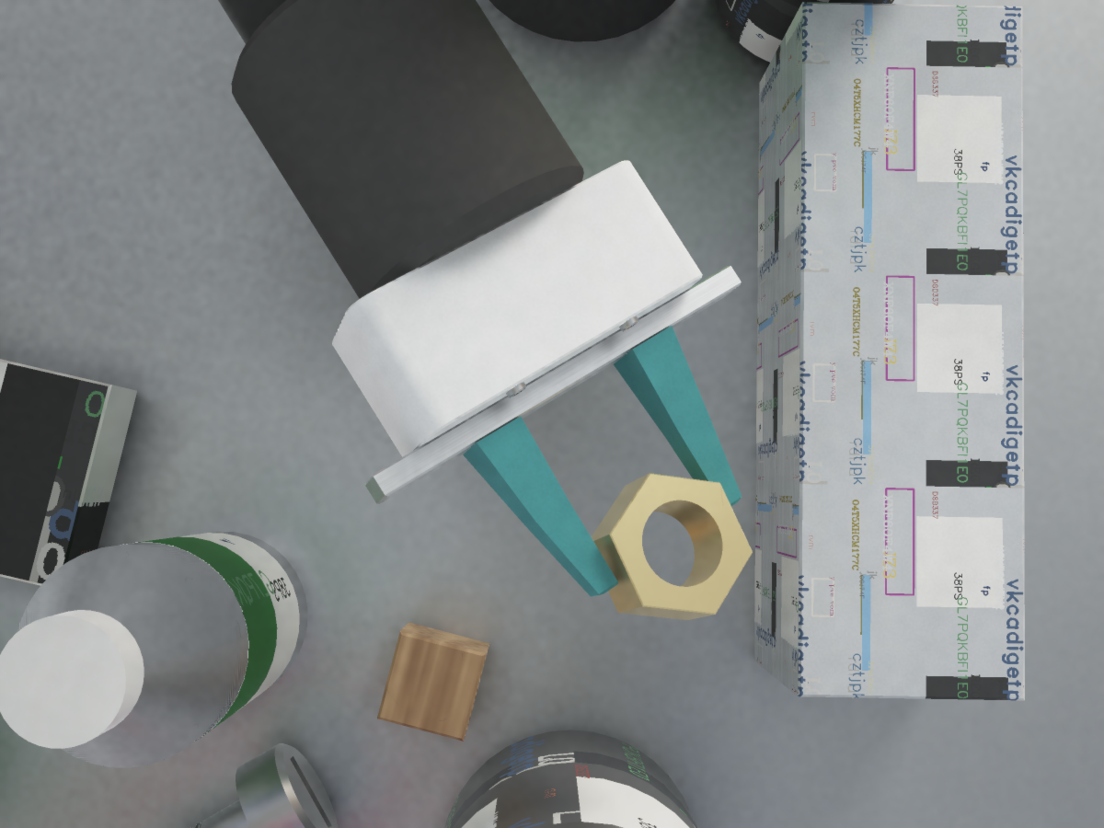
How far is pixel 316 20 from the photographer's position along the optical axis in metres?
0.283

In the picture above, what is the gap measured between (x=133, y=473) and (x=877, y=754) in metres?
0.273

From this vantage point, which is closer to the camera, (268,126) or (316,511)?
(268,126)

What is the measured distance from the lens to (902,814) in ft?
1.408

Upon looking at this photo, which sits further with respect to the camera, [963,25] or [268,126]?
[963,25]

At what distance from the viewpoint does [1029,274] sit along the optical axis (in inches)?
17.34

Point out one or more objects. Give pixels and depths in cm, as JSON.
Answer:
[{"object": "cube", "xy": [433, 681], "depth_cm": 40.2}, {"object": "nut", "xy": [707, 534], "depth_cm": 31.1}]

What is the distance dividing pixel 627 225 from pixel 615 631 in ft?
0.573

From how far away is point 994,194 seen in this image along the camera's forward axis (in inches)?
14.37

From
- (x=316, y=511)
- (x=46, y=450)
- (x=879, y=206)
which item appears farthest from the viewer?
(x=316, y=511)

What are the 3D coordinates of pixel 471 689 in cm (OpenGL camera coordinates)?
(-2.6, -8.8, -40.2)

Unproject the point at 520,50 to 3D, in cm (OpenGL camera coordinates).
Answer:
(-1.1, 12.8, -44.4)

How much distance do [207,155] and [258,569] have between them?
152mm

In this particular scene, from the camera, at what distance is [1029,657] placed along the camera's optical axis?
1.419 ft

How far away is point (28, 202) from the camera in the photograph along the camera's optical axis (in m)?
0.440

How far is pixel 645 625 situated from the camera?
432 millimetres

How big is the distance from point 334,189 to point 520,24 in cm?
18.0

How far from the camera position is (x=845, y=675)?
357 millimetres
